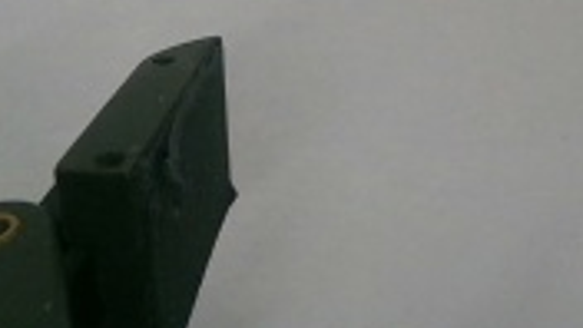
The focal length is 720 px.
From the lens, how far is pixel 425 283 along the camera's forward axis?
0.584 feet

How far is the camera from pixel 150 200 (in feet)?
0.242

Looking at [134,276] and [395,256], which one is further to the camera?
[395,256]

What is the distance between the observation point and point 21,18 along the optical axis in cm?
16.9

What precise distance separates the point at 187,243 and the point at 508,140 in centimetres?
13.8

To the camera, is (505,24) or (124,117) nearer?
(124,117)

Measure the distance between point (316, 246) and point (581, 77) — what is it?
110 millimetres

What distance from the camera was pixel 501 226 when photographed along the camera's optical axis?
19.1 cm

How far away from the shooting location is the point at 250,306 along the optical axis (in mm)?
163

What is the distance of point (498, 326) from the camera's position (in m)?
0.180

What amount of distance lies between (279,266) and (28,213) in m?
0.097

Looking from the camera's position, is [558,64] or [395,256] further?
[558,64]

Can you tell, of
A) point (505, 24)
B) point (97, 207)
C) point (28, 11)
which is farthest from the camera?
point (505, 24)

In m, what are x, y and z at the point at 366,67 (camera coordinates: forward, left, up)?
(0.196, -0.021, 0.026)

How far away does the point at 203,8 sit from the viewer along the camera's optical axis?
185 millimetres

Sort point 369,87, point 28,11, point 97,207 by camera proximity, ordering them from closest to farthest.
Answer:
point 97,207, point 28,11, point 369,87

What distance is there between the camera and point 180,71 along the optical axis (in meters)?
0.092

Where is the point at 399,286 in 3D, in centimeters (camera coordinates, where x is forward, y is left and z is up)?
(17.6, -2.6, -2.9)

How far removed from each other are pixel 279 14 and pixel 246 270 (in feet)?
0.228

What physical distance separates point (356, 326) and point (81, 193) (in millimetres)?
108

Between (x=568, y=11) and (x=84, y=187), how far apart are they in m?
0.202

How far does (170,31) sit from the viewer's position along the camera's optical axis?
0.590 feet

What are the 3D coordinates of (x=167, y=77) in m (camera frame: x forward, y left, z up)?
(0.091, 0.015, 0.011)
